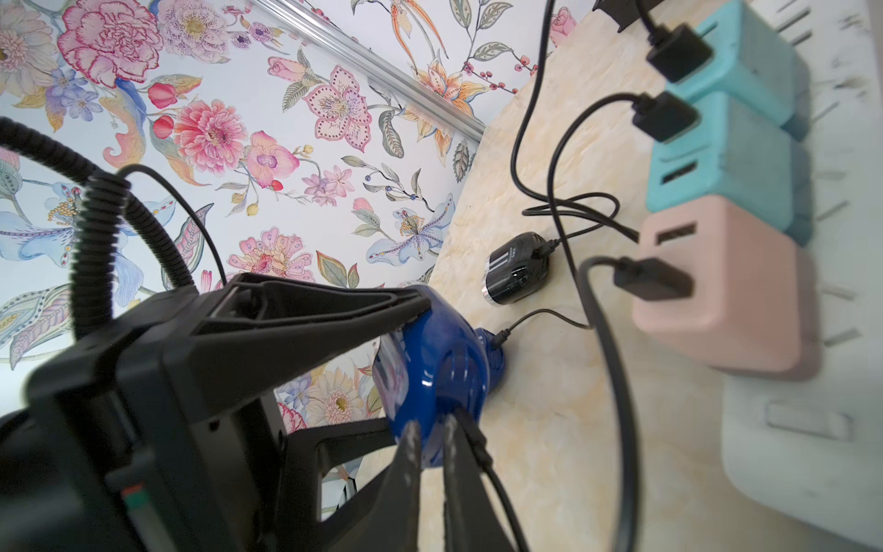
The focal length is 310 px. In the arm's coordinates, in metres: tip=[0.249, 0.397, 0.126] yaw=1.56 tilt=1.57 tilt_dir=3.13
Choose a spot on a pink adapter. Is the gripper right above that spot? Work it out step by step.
Pink adapter: pixel (743, 326)
Going straight down, the gripper lands at: (433, 441)
Error right in the image ≈ 0.072 m
Error up in the image ≈ 0.005 m
Image right, in the arm's axes = (cos(yaw), sin(yaw)) = (cos(1.56), sin(1.56)) = (0.011, 1.000)
Image up, in the arm's axes = (-sin(yaw), cos(yaw)) = (-1.000, 0.011)
Move = error right * image right + error up * image up = 0.072 * (0.011, 1.000) + 0.005 * (-1.000, 0.011) = (-0.004, 0.072) m
New position = tip + move = (0.249, 0.397) + (-0.004, 0.072) = (0.245, 0.469) m
Length of the move = sqrt((-0.004)^2 + 0.072^2) = 0.072 m
Lined up (within 0.02 m)? 0.072 >= 0.02, so no
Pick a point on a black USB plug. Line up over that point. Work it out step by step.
Black USB plug: pixel (648, 278)
Going straight down, the gripper lands at: (433, 441)
Error right in the image ≈ 0.069 m
Error up in the image ≈ 0.013 m
Image right, in the arm's axes = (cos(yaw), sin(yaw)) = (cos(1.56), sin(1.56)) = (0.011, 1.000)
Image up, in the arm's axes = (-sin(yaw), cos(yaw)) = (-1.000, 0.011)
Move = error right * image right + error up * image up = 0.069 * (0.011, 1.000) + 0.013 * (-1.000, 0.011) = (-0.012, 0.069) m
New position = tip + move = (0.249, 0.397) + (-0.012, 0.069) = (0.237, 0.466) m
Length of the move = sqrt((-0.012)^2 + 0.069^2) = 0.070 m
Lined up before the move (within 0.02 m)? 0.070 >= 0.02, so no
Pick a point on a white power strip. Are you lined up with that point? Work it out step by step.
White power strip: pixel (795, 447)
Going straight down, the gripper lands at: (433, 441)
Error right in the image ≈ 0.053 m
Error up in the image ≈ -0.004 m
Image right, in the arm's axes = (cos(yaw), sin(yaw)) = (cos(1.56), sin(1.56)) = (0.011, 1.000)
Image up, in the arm's axes = (-sin(yaw), cos(yaw)) = (-1.000, 0.011)
Move = error right * image right + error up * image up = 0.053 * (0.011, 1.000) + (-0.004) * (-1.000, 0.011) = (0.005, 0.053) m
New position = tip + move = (0.249, 0.397) + (0.005, 0.053) = (0.254, 0.450) m
Length of the move = sqrt(0.005^2 + 0.053^2) = 0.053 m
Lined up (within 0.02 m)? 0.053 >= 0.02, so no
